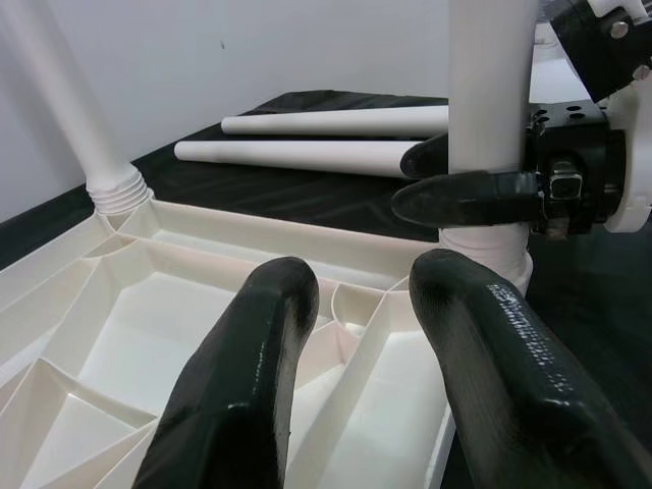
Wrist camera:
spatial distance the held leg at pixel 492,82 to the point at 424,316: 13.4 centimetres
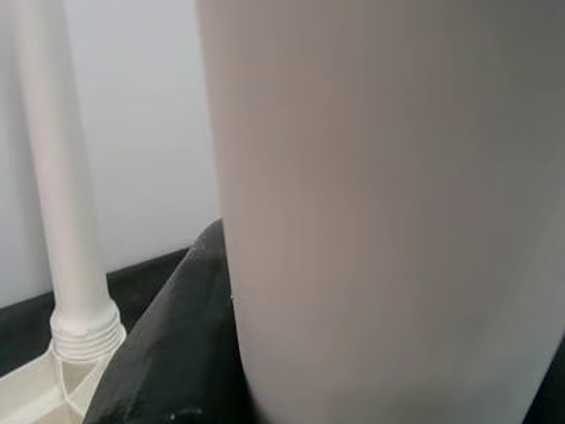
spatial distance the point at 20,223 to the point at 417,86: 50.0 centimetres
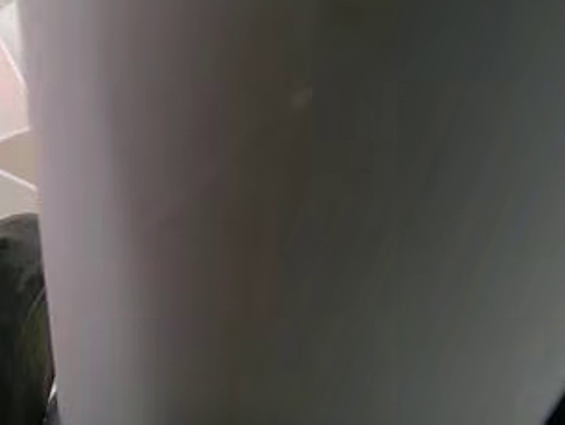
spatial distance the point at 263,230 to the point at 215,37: 1.4 centimetres
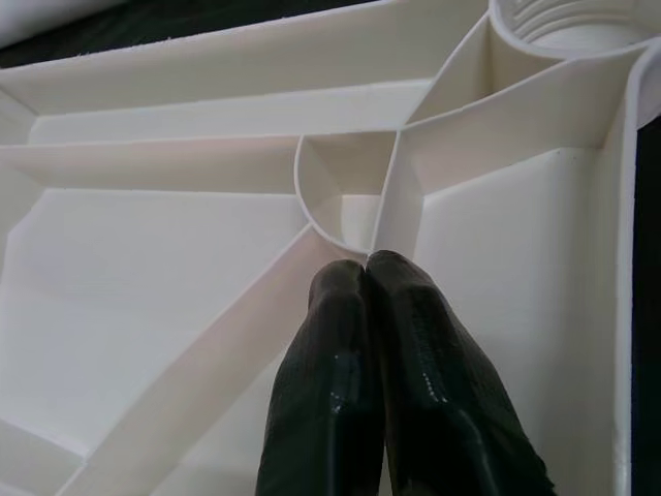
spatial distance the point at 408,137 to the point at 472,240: 3.6 centimetres
